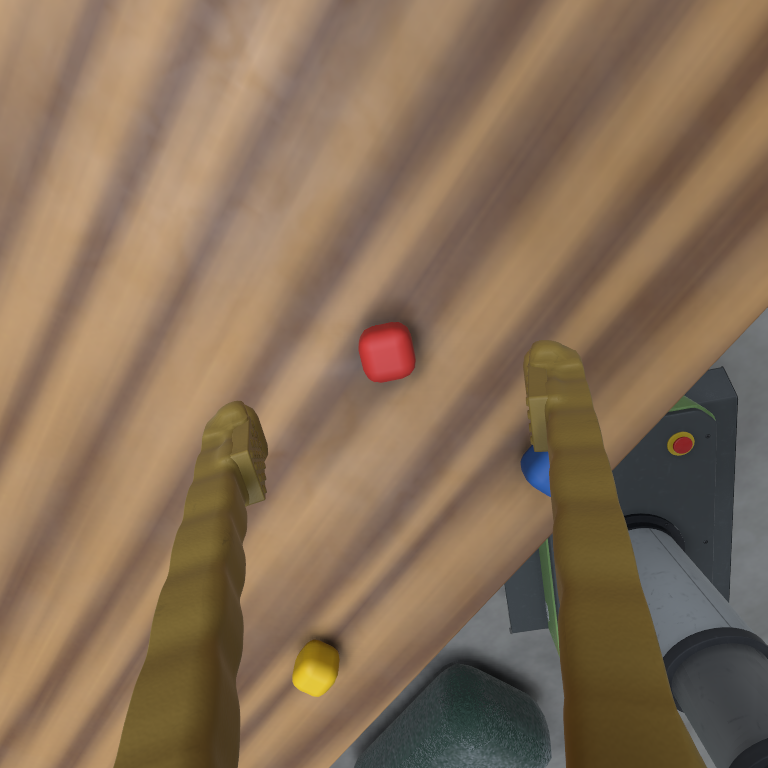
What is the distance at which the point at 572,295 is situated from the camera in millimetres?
231

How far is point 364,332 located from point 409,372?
29 mm

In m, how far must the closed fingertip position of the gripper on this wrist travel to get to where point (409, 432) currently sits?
0.09

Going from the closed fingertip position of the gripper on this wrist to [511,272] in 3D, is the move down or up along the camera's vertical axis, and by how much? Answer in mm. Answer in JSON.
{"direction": "up", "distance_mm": 61}

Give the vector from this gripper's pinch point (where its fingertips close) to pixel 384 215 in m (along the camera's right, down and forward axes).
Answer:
(-0.002, -0.086, 0.045)

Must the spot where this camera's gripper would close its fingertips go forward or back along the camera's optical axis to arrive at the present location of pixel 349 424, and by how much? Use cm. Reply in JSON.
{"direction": "forward", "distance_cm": 8.4}

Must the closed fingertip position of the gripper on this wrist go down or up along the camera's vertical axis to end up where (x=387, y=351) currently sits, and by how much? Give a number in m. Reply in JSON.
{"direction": "up", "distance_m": 0.021}

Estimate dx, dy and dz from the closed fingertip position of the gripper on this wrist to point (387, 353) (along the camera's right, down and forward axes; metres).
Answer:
(-0.001, -0.021, 0.042)

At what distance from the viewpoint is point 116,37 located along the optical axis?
0.641 ft

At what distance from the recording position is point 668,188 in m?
0.21

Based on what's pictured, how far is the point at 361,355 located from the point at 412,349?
24 mm

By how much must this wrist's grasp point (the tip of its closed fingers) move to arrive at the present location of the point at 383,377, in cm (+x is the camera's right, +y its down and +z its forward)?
(-0.3, -1.0, 4.7)

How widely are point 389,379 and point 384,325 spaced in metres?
0.03

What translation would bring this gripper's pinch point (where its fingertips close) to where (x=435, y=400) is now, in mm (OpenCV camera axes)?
(25, 2, 78)

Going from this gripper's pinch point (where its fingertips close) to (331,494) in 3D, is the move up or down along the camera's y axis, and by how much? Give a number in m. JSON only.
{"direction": "down", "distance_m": 0.058}

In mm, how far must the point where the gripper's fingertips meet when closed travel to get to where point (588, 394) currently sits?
71

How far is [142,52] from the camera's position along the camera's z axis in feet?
0.65

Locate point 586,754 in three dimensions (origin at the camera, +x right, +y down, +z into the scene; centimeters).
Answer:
(2.2, 4.0, 5.0)

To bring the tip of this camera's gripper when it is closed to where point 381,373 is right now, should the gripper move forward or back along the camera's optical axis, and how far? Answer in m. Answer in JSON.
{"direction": "forward", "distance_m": 0.046}

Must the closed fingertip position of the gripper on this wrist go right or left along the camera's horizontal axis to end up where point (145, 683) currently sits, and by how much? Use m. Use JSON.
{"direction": "left", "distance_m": 0.038}
